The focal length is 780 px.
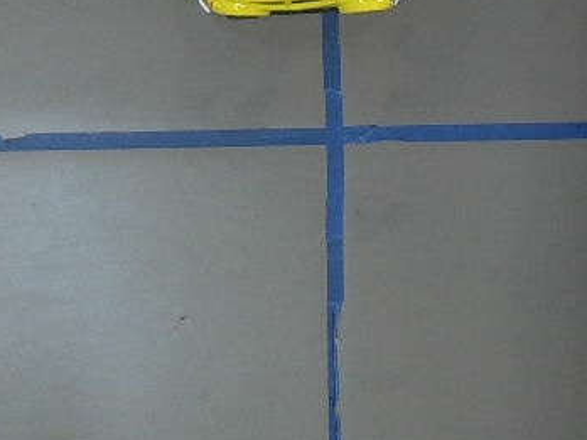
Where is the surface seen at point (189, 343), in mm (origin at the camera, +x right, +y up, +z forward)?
(-63, -76, 490)

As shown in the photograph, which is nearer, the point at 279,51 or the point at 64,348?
the point at 279,51

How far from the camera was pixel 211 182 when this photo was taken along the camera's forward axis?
18.35 inches

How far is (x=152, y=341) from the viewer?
49.1 cm

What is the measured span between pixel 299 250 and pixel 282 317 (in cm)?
4.4

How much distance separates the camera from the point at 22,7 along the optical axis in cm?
44.5

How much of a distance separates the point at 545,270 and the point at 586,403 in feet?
0.312

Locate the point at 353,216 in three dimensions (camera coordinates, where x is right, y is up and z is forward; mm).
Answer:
(36, 2, 469)

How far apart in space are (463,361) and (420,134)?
14.7 centimetres

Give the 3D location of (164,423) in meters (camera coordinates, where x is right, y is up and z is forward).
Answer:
(-0.081, -0.129, 0.504)

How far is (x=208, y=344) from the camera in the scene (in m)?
0.490

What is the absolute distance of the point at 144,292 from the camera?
483mm

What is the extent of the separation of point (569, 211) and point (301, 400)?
20.3 centimetres

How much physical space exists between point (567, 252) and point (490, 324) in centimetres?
6.5

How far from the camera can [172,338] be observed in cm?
49.0

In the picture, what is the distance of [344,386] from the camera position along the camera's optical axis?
49.5 centimetres

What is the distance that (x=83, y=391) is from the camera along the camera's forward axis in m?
0.500

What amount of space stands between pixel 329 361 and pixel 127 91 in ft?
0.666

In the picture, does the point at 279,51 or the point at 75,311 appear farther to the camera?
the point at 75,311

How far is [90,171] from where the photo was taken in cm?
46.6

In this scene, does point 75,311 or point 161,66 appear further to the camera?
point 75,311
